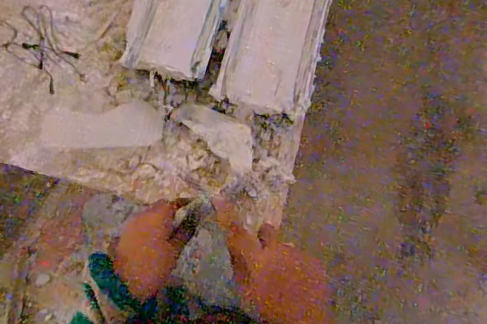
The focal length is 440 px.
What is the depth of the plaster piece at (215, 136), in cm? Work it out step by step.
Opposite edges: (181, 105), (252, 167)
Physical size ≈ 12.3 cm
Size in pixels = sqrt((252 - 181)^2 + (167 - 105)^2) = 94 px
Distance = focal length * physical size / size in pixels = 440 * 12.3 / 94 = 57.6 cm
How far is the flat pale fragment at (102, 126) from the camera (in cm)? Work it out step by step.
Opposite edges: (40, 127), (164, 123)
Physical size ≈ 15.9 cm
Size in pixels = sqrt((164 - 40)^2 + (127 - 123)^2) = 124 px
Distance = focal length * physical size / size in pixels = 440 * 15.9 / 124 = 56.4 cm
